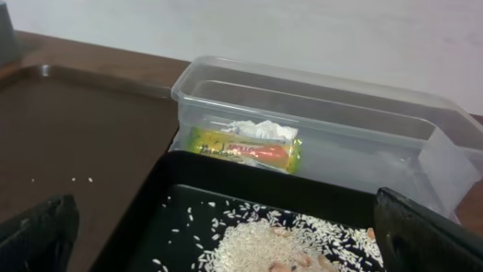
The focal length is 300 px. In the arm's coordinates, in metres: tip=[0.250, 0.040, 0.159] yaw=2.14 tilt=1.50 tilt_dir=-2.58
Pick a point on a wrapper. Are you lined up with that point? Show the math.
Wrapper: at (244, 146)
Going straight down, the gripper lands: below the picture
Gap right in the picture ≈ 0.040 m
Gap up in the picture ≈ 0.220 m
Picture right, in the arm's axes = (cos(yaw), sin(yaw)) = (cos(2.14), sin(2.14)) = (-0.539, 0.842)
Picture up, in the arm's axes = (-sin(yaw), cos(yaw)) = (-0.842, -0.539)
Move = gap right · picture right + gap up · picture up = 0.040 · (-0.539, 0.842) + 0.220 · (-0.842, -0.539) = (-0.207, -0.085) m
Goal = tip + move = (0.250, 0.040) + (-0.207, -0.085) = (0.043, -0.045) m
Length of the move = √((-0.207)² + (-0.085)²) = 0.224 m
Lined up (within 0.02 m)? 0.224 ≥ 0.02, so no
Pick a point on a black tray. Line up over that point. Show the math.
Black tray: at (203, 169)
Going straight down, the gripper lands: below the picture
Gap right in the picture ≈ -0.006 m
Gap up in the picture ≈ 0.180 m
Picture right, in the arm's axes = (cos(yaw), sin(yaw)) = (cos(2.14), sin(2.14)) = (-0.539, 0.842)
Picture up, in the arm's axes = (-sin(yaw), cos(yaw)) = (-0.842, -0.539)
Move = gap right · picture right + gap up · picture up = -0.006 · (-0.539, 0.842) + 0.180 · (-0.842, -0.539) = (-0.148, -0.102) m
Goal = tip + move = (0.250, 0.040) + (-0.148, -0.102) = (0.102, -0.062) m
Length of the move = √((-0.148)² + (-0.102)²) = 0.180 m
Lined up before moving (within 0.02 m)? 0.180 ≥ 0.02, so no
